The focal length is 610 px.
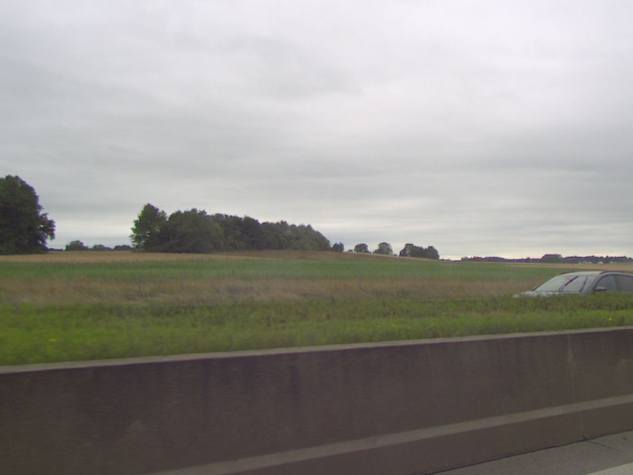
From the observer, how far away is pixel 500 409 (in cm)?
489

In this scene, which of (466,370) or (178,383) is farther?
(466,370)

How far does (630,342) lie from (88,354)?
16.7 feet

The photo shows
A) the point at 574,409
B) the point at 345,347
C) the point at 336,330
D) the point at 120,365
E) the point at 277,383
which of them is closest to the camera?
the point at 120,365

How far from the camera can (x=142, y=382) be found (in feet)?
11.3

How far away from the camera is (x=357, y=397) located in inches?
163

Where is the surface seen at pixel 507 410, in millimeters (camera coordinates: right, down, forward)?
(1573, 1364, 4961)

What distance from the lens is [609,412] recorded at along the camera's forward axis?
5.53 metres

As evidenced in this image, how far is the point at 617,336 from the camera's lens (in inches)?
232

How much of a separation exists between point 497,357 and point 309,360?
1794 millimetres

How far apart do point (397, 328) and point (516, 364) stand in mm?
1057

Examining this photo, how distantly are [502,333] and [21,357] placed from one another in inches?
146

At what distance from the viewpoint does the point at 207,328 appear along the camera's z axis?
4.87m

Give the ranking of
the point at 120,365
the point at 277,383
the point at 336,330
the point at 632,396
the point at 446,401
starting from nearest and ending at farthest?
the point at 120,365
the point at 277,383
the point at 446,401
the point at 336,330
the point at 632,396

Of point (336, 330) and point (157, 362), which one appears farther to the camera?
point (336, 330)

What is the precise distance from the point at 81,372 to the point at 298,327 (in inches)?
77.2

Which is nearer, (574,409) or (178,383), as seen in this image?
(178,383)

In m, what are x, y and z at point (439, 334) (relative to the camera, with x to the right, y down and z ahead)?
(1.00, 0.76, 4.95)

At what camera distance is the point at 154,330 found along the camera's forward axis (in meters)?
4.70

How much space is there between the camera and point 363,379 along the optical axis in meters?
4.17

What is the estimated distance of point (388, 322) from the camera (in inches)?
227

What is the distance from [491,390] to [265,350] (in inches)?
77.0

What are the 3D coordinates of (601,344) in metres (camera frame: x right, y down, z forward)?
(2.65, 0.97, 5.66)
